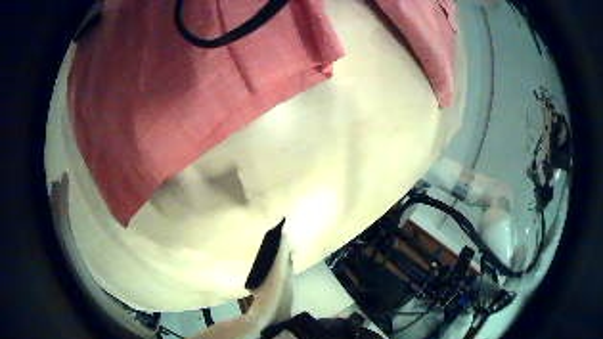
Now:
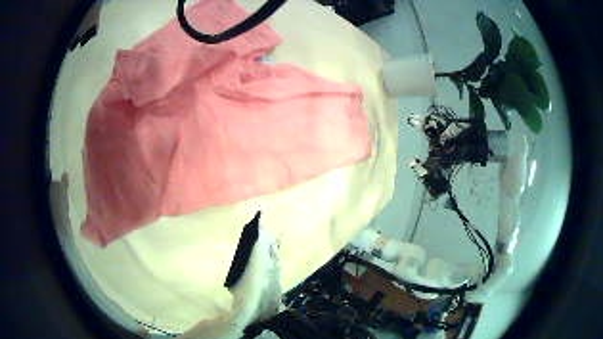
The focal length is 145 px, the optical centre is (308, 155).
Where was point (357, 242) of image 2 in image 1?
[431, 177]
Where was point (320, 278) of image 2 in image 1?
[380, 227]
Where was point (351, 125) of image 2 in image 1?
out of view
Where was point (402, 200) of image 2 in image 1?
[457, 145]
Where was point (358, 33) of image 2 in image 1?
out of view
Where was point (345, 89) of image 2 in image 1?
out of view
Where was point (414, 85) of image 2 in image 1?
out of view
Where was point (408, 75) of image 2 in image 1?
out of view
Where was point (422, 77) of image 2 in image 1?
out of view
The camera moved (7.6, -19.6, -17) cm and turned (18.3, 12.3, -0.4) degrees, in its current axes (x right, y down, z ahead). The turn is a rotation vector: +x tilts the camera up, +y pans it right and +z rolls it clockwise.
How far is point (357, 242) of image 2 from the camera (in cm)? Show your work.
In image 1: (431, 177)
Lens distortion: too large to triangulate
Depth ~ 53.4 cm
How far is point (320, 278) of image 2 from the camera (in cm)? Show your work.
In image 1: (380, 227)
Lens distortion: too large to triangulate
Depth ~ 47.5 cm
